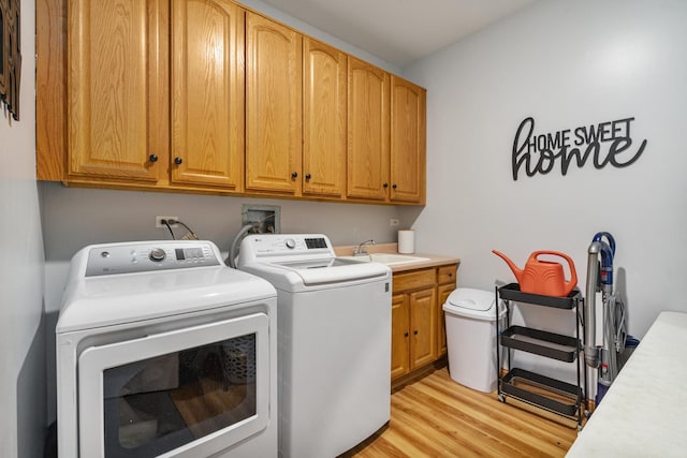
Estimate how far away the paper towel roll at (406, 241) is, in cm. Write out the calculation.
Opposite edges: (406, 229), (406, 254)
Actual size: about 23.2 cm
Size in the image = 254 - 229 = 25 px
Focal length: about 320 px
Distance from the camera = focal length * actual size / size in the image = 320 * 23.2 / 25 = 297.0 cm
